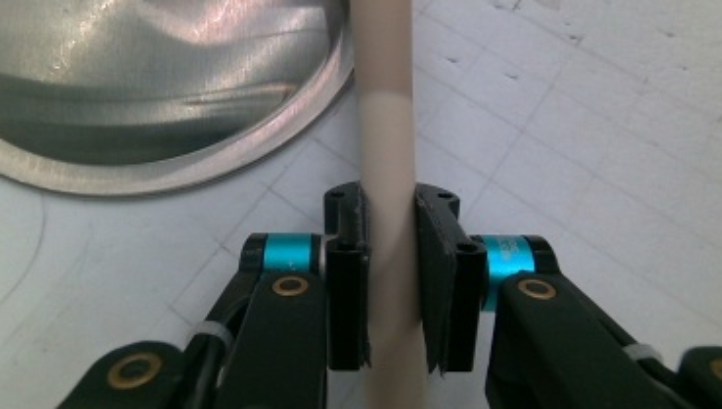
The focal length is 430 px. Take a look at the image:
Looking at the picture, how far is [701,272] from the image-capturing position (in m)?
0.12

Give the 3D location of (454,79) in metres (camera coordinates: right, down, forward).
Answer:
(0.029, -0.039, 0.133)

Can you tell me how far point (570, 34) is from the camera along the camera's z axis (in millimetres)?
142

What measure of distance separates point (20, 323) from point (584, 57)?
0.18 meters

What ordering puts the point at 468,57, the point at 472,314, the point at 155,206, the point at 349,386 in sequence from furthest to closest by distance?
the point at 468,57 > the point at 155,206 > the point at 349,386 > the point at 472,314

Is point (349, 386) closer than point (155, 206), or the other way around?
point (349, 386)

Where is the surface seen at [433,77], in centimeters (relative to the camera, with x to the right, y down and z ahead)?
(2.3, -4.0, 13.3)

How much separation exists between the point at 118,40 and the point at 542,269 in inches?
5.17

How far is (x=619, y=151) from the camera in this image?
12.8 centimetres

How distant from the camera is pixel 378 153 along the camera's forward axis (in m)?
0.09

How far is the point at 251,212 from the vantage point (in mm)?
115

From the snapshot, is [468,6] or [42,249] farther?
[468,6]

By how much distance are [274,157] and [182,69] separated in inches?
1.54

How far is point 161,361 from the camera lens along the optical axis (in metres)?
0.06

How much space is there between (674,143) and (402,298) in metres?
0.10

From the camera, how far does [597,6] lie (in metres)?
0.15

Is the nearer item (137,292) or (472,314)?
(472,314)

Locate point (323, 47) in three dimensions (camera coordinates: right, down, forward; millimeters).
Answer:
(-12, -48, 130)

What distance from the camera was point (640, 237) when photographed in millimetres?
119

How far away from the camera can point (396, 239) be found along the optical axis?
8.7 cm

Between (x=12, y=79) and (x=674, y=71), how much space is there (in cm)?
20.4

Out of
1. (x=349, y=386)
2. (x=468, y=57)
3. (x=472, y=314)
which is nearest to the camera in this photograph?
(x=472, y=314)

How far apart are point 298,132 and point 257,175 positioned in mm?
17
